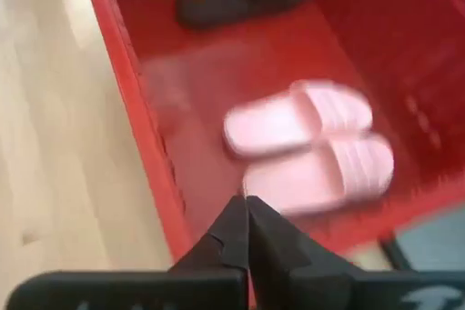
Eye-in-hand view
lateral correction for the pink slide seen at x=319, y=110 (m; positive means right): 0.14
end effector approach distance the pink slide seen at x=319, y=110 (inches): 14
